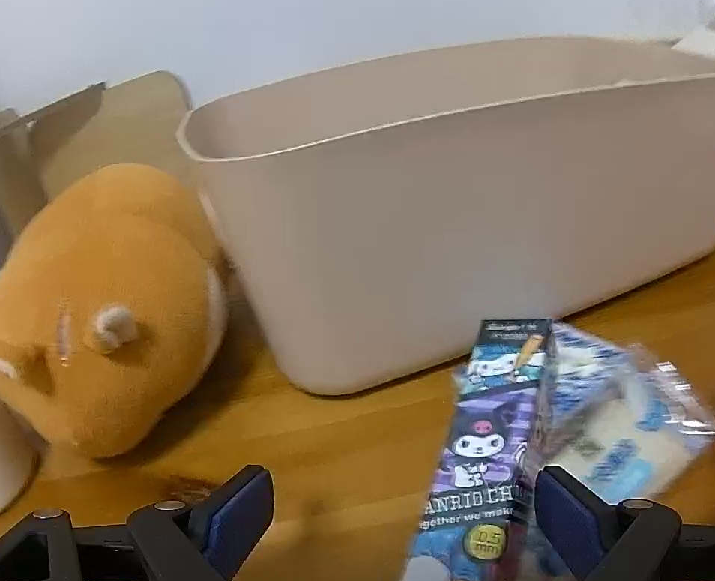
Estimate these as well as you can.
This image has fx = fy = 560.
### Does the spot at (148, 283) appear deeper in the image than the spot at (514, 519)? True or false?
True.

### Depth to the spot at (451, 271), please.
22.0 cm.

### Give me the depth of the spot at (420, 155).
18.9 cm.

